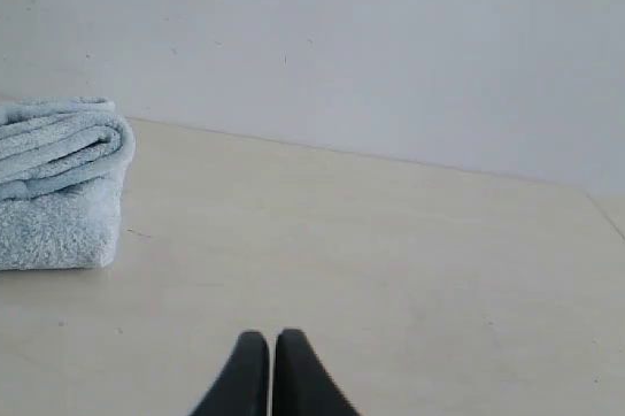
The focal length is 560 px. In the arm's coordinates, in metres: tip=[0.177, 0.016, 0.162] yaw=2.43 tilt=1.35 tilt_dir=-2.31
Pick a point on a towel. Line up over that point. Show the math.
Towel: pixel (15, 186)
Spot straight below the gripper: below the picture
Gap right in the picture ≈ -0.165 m
Gap up in the picture ≈ 0.265 m
Picture right, in the arm's axes = (cos(yaw), sin(yaw)) = (cos(2.43), sin(2.43)) = (-0.757, 0.653)
Picture up, in the arm's axes = (-sin(yaw), cos(yaw)) = (-0.653, -0.757)
Move = gap right × picture right + gap up × picture up = -0.165 × (-0.757, 0.653) + 0.265 × (-0.653, -0.757) = (-0.048, -0.308) m
Goal = tip + move = (0.177, 0.016) + (-0.048, -0.308) = (0.129, -0.292) m
Distance to move = √((-0.048)² + (-0.308)²) = 0.312 m
Already lined up (within 0.02 m)? 0.312 ≥ 0.02, so no
